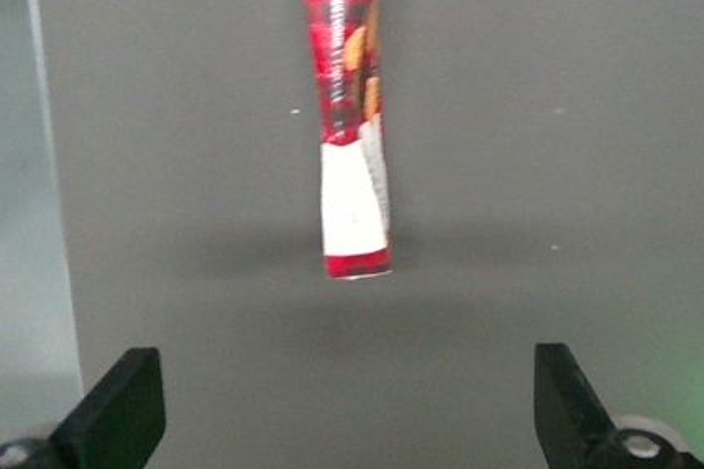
> Teleop check — nudging the hand 10 centimeters forward, would it still be short of the red cookie box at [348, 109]?
yes
> Is the gripper lined up with the red cookie box to within 2.2 centimeters?
no
